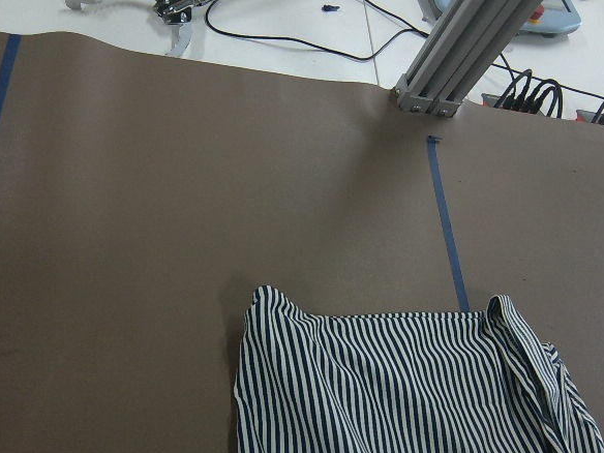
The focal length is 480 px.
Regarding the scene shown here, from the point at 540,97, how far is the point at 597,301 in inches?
13.15

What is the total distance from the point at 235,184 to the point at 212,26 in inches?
12.94

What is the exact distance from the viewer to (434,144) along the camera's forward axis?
50.7cm

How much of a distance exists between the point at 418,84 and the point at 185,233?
273mm

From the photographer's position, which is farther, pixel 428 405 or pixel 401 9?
pixel 401 9

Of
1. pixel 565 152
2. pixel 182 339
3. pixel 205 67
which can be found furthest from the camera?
pixel 565 152

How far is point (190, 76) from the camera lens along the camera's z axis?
462 millimetres

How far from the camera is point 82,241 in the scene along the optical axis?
364 mm

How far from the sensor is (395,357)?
0.383 m

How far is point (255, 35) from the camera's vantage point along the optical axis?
66.3 cm

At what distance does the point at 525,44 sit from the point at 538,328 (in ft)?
1.917

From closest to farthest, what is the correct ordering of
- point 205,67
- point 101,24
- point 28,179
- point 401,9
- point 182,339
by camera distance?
point 182,339, point 28,179, point 205,67, point 101,24, point 401,9

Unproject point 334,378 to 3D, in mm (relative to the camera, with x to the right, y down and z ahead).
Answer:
(25, 114, 359)

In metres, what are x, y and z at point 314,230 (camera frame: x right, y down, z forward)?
(0.011, 0.003, 0.422)

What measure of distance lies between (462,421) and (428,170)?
240mm

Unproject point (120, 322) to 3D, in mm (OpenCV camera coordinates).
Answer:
(-129, 68, 345)

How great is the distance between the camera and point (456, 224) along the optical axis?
18.32 inches

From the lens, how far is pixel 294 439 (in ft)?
1.097

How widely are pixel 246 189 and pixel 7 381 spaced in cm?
22.3

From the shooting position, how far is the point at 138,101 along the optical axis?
17.05 inches

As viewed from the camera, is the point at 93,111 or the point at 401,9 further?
the point at 401,9

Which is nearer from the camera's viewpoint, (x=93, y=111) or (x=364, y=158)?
(x=93, y=111)

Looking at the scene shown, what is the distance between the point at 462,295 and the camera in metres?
0.432
